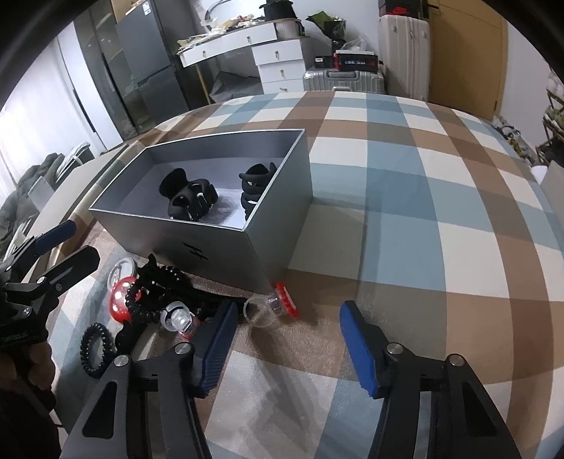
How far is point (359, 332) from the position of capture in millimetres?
82

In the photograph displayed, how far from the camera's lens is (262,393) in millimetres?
97

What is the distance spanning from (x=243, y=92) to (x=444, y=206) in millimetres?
1789

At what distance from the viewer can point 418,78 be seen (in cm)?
94.5

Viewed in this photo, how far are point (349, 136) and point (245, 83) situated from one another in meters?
1.79

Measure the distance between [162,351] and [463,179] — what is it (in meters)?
0.32

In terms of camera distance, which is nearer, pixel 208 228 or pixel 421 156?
pixel 208 228

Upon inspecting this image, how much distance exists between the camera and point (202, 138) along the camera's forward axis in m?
0.18

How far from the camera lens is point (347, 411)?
0.08 m

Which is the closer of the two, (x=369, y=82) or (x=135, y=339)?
(x=135, y=339)

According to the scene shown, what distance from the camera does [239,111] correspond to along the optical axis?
15.59 inches

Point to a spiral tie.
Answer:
[94, 350]

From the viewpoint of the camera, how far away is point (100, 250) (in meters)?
0.21

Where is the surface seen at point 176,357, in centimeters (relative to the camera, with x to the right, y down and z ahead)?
(-3.9, 4.5, 6.4)

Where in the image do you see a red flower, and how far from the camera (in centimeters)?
[274,304], 11.7 centimeters

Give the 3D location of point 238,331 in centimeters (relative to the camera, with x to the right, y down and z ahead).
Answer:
(-2.7, 6.2, 12.4)

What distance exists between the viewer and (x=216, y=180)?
0.21 meters

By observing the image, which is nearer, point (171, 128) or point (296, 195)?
point (296, 195)

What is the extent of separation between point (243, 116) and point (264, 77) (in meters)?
1.31
